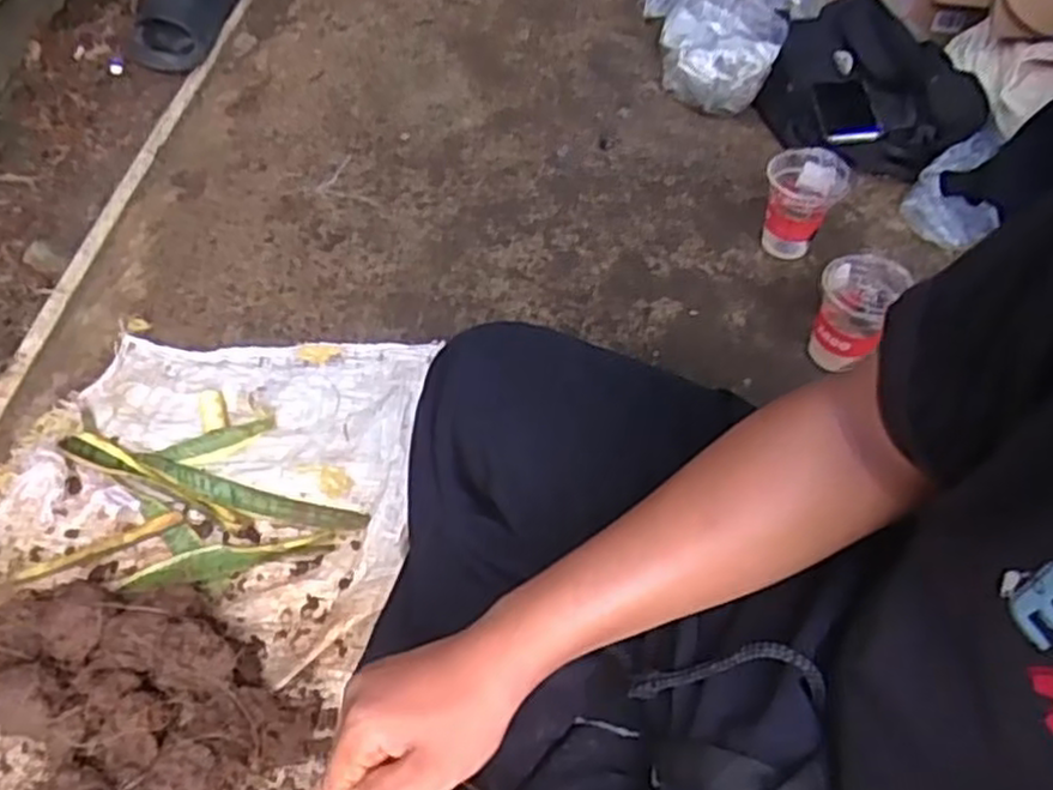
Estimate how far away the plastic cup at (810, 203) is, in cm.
103.0
